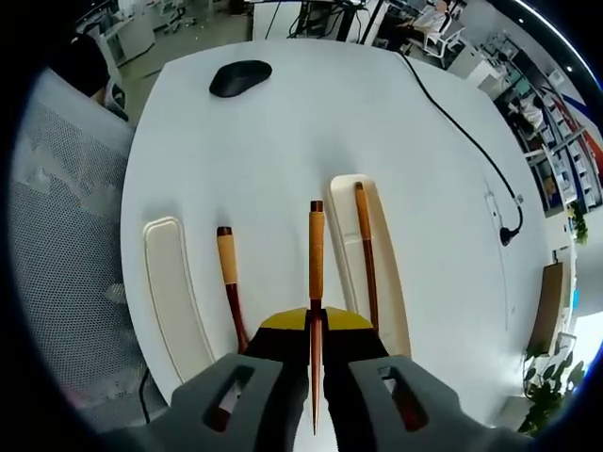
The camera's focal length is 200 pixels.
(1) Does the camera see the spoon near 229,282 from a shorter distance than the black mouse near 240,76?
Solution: Yes.
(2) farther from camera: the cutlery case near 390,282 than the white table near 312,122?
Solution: No.
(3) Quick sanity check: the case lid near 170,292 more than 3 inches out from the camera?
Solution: Yes.
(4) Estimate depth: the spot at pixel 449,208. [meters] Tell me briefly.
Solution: Measured from the camera, the spot at pixel 449,208 is 0.244 meters away.
